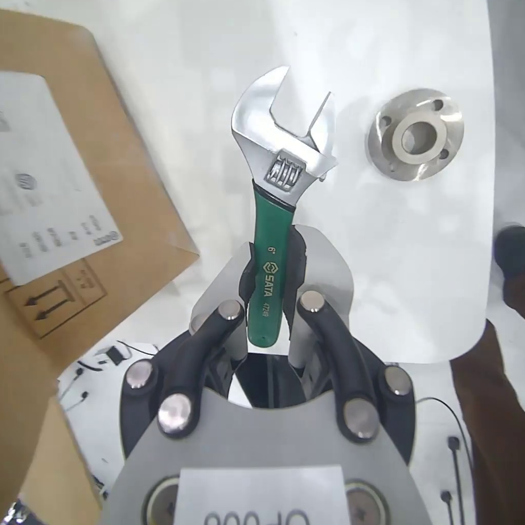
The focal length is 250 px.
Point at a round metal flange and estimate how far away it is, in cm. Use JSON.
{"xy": [416, 132], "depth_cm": 14.3}
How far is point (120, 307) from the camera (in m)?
0.179
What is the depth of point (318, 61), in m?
0.159
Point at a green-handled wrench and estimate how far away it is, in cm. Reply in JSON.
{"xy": [284, 162], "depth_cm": 10.4}
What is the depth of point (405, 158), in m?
0.145
